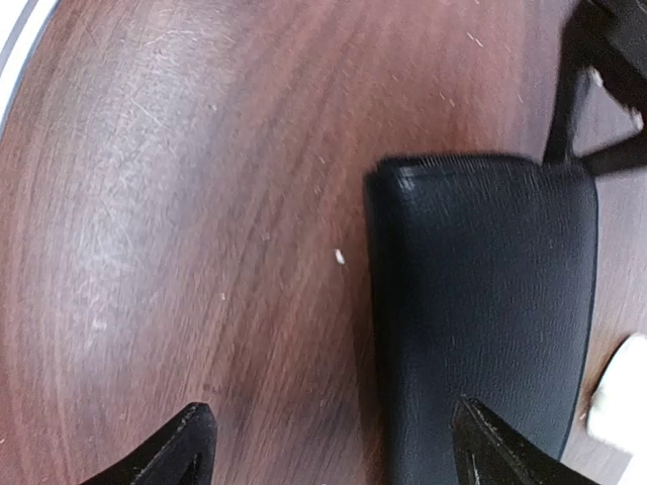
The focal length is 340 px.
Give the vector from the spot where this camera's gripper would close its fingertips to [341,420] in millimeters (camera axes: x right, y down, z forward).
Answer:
(4, 29, 52)

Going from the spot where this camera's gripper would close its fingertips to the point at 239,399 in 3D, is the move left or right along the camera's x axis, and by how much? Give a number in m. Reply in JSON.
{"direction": "left", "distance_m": 0.039}

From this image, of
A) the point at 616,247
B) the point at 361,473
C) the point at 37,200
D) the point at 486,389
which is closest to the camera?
the point at 37,200

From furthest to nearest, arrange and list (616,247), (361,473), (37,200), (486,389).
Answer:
(616,247) → (361,473) → (486,389) → (37,200)

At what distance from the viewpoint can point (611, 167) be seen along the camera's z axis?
0.341ft

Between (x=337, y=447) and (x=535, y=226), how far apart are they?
0.133 metres

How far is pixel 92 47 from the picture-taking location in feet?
0.326

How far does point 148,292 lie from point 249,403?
0.204ft

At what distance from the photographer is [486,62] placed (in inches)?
5.89

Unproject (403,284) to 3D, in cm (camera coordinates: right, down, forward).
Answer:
(2.6, 1.5, 11.8)

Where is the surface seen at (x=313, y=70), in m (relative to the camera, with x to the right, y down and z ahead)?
(-0.006, -0.068, 0.126)

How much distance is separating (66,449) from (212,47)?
0.626ft

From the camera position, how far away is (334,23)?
0.414 ft

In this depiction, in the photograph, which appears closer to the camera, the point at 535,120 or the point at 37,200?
the point at 37,200

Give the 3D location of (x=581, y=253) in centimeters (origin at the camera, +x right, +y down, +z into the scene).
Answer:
(10.9, 0.5, 12.0)

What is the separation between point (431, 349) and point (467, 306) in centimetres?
2.1

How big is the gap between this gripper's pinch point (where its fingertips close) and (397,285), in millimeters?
53

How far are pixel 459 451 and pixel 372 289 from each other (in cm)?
7.4

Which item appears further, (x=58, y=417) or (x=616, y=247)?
(x=616, y=247)

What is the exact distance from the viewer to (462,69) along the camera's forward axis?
0.479 feet

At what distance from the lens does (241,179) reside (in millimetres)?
123

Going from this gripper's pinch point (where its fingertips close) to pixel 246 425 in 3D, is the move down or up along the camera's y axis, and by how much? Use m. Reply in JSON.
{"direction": "down", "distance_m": 0.026}

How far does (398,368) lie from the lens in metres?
0.125

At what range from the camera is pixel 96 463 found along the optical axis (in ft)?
0.368

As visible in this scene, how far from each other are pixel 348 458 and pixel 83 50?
0.723ft

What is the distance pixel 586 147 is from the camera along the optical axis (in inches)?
7.04

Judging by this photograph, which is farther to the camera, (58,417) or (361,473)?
(361,473)
